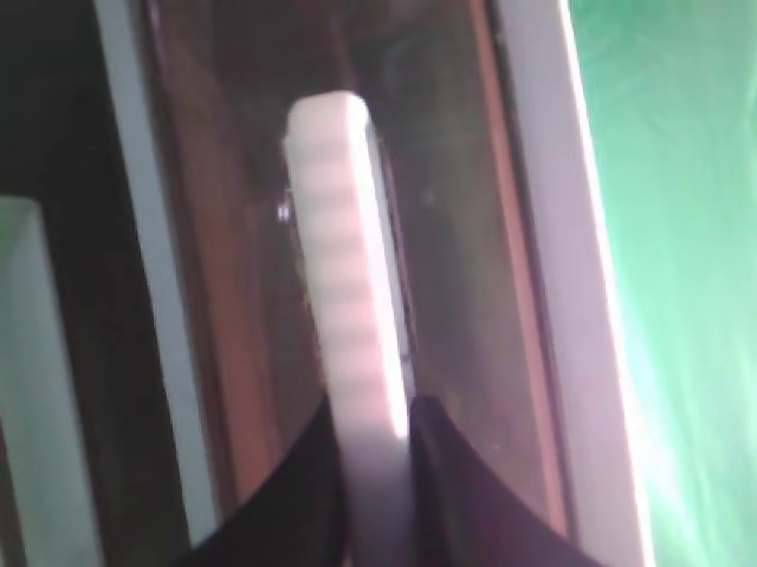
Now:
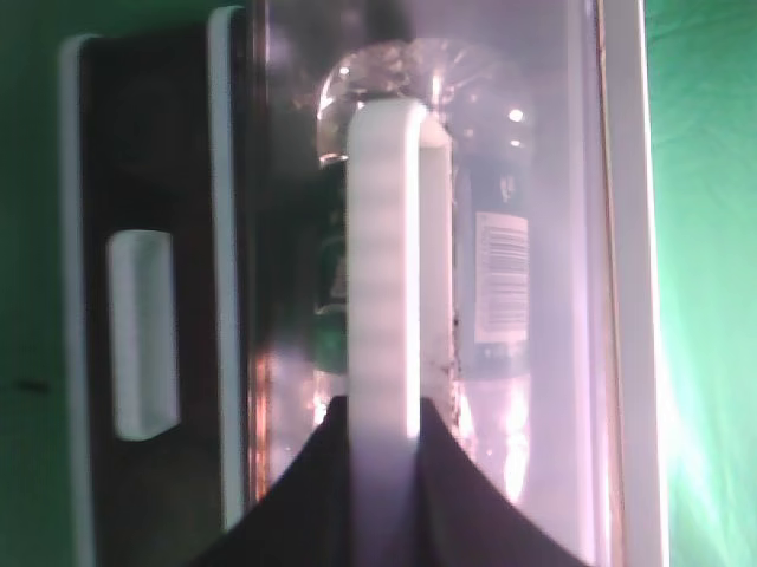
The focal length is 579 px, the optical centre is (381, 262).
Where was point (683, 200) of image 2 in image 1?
[616, 133]
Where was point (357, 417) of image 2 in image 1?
moved
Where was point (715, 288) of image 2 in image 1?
[669, 242]
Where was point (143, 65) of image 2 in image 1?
out of view
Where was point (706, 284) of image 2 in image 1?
[658, 237]
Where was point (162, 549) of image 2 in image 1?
out of view
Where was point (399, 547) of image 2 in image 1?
on the gripper
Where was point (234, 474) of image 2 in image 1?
out of view
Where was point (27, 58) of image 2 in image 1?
out of view
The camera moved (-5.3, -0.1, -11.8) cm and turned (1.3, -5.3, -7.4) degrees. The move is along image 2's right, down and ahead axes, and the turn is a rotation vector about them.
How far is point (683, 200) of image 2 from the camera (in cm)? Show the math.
In image 1: (616, 133)
Lens distortion: small
With the camera's turn undone = (616, 133) rotated by (-1.3, 5.3, 7.4) degrees = (694, 177)
Parallax in y = 177 - 200 = -23 px
Pixels from centre = 177 - 262 = -85 px
Depth = (focal length * move down - pixels from centre * move ahead) / parallax = (579 * (-0.1) - (-85) * (-11.8)) / (-23) = (-57.9 - 1003) / (-23) = -1060.9 / (-23) = 46.1 cm
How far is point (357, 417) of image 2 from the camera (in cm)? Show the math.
In image 1: it moved, so can't triangulate
Depth: about 9.3 cm
